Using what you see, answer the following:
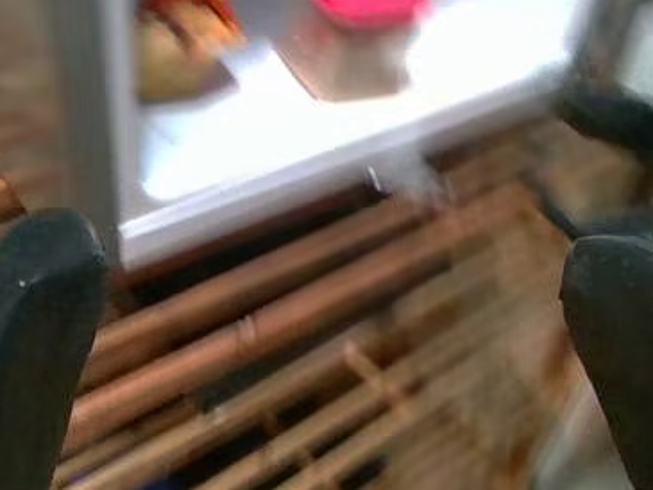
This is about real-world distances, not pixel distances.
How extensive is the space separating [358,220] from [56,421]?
1.121 ft

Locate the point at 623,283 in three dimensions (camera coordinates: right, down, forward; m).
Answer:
(0.035, 0.005, 0.089)

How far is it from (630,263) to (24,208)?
14.55 inches

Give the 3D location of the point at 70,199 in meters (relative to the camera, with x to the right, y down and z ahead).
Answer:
(-0.111, -0.019, 0.307)

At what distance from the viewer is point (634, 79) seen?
0.514m

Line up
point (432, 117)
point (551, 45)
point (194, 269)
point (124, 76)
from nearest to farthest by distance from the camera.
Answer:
point (124, 76) → point (194, 269) → point (432, 117) → point (551, 45)

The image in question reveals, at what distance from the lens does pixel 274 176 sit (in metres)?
0.384

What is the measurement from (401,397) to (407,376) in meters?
0.024

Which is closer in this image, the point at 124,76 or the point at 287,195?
the point at 124,76

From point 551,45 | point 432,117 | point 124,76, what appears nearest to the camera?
point 124,76

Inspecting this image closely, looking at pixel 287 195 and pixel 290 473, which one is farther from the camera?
pixel 290 473

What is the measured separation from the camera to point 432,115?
0.455 m

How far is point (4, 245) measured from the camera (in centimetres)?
7.9

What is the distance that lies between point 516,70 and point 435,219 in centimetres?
14.4

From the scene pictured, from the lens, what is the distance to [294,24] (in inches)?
17.08

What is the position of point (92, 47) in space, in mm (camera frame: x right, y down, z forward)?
(-90, -76, 267)

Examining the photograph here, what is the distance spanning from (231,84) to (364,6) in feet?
0.309

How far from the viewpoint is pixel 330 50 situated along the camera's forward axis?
1.346 ft

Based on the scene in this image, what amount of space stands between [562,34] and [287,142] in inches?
10.04

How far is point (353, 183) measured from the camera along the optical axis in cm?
43.4

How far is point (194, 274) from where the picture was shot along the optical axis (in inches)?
14.66

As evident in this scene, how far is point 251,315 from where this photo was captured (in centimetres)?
35.5
